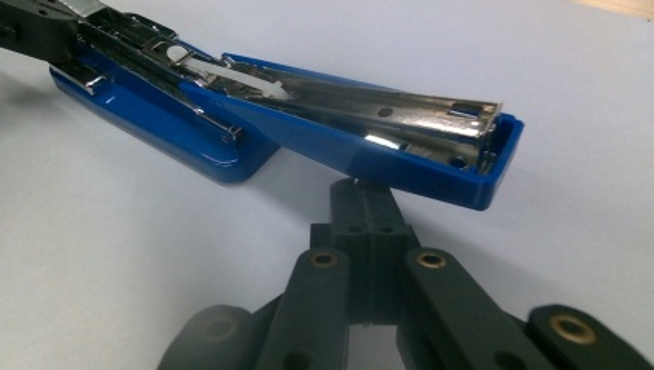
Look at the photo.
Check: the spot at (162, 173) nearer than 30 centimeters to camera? yes
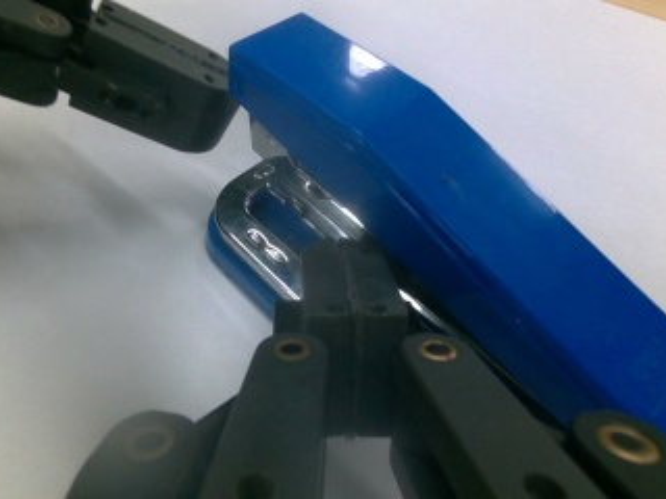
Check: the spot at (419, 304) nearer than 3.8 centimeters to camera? no
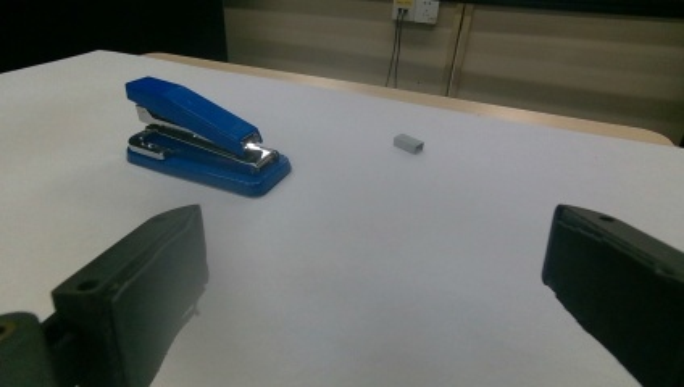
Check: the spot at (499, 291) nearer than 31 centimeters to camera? yes
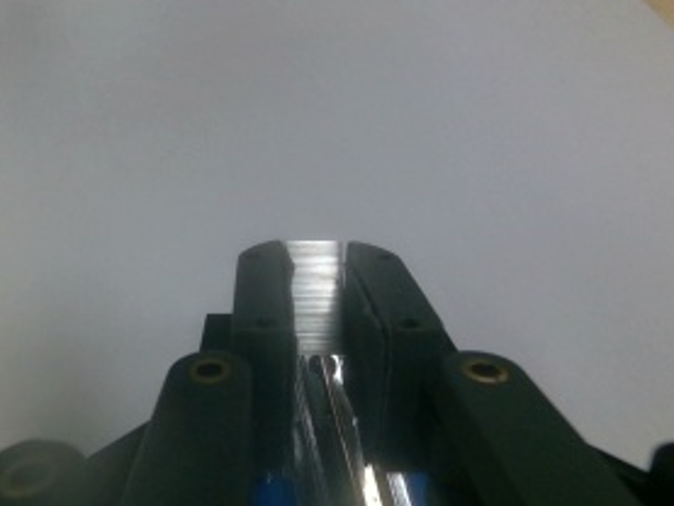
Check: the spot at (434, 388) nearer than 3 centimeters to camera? no
